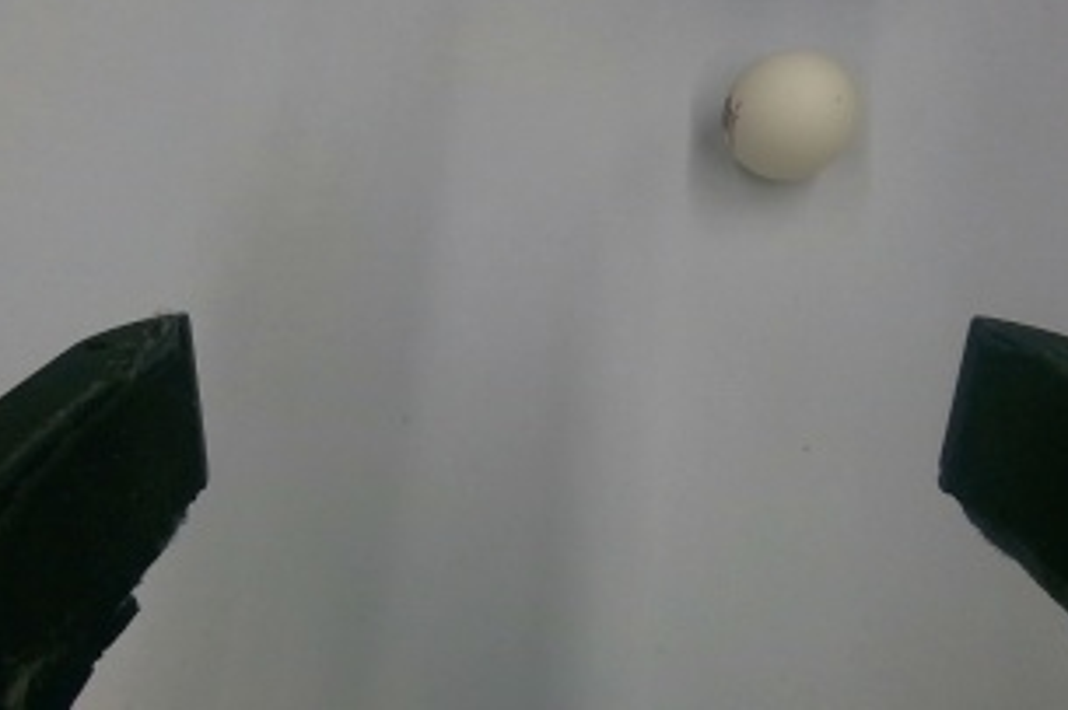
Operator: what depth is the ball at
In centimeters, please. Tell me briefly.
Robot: Roughly 22.6cm.
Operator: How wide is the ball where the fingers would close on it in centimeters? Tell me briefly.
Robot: Close to 4.0cm.
